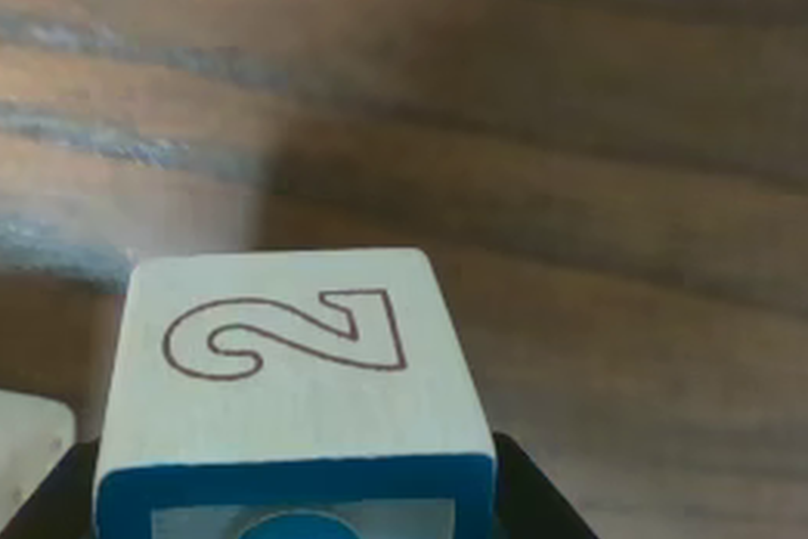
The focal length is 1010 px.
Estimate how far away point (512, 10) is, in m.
0.122
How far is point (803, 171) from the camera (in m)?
0.120
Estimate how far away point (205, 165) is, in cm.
12.7
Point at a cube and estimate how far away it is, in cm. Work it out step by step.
Pixel: (298, 447)
Opposite edges: (96, 484), (493, 480)
Apparent span = √((493 − 96)² + (484 − 480)²) = 397 px
Physical span ≈ 2.9 cm
Distance = focal length × physical span ÷ apparent span = 1010 × 2.9 ÷ 397 = 7.4 cm
